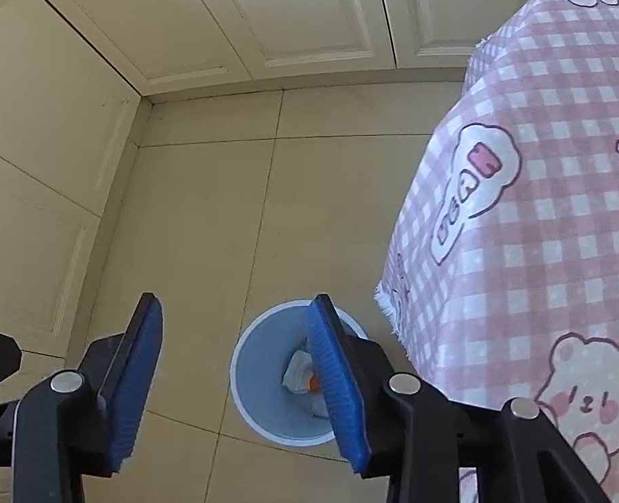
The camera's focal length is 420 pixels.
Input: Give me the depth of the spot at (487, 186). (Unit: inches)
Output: 8.7
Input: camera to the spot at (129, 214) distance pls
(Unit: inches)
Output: 46.5
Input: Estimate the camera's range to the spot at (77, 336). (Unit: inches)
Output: 40.9
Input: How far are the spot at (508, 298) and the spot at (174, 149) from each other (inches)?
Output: 46.6
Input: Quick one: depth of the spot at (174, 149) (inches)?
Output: 47.6
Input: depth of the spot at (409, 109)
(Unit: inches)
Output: 40.6
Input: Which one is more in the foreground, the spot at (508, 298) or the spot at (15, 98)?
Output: spot at (508, 298)
